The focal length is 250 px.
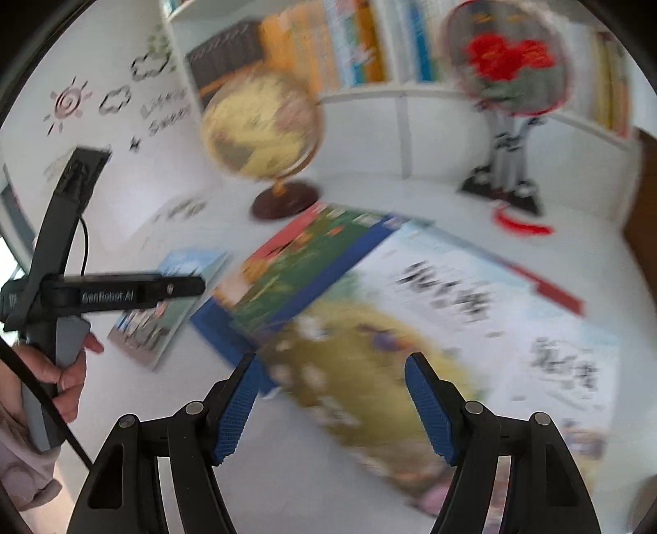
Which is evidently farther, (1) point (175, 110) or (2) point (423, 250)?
(1) point (175, 110)

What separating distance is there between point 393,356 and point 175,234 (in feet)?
1.797

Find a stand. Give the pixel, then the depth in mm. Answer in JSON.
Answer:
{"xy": [508, 161], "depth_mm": 295}

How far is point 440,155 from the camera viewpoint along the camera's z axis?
1.267 ft

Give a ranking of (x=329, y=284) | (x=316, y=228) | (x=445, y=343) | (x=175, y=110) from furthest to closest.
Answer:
(x=175, y=110) > (x=316, y=228) > (x=329, y=284) > (x=445, y=343)

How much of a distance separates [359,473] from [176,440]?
152mm

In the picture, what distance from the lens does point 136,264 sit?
45.8 centimetres

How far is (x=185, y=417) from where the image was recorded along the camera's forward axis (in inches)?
2.60

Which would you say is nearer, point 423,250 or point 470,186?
point 423,250

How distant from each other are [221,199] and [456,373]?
62.8 cm

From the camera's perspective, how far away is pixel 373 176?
1.553 feet

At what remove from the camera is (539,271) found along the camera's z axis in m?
0.238

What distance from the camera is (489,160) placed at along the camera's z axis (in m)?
0.316

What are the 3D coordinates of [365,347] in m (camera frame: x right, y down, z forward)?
(0.027, 0.044, 0.195)

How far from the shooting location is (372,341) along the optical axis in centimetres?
19.7

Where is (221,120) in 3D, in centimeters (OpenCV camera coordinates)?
(-15.4, -23.9, 26.9)

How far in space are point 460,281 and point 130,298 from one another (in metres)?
0.259

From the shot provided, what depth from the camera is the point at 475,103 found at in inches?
11.14
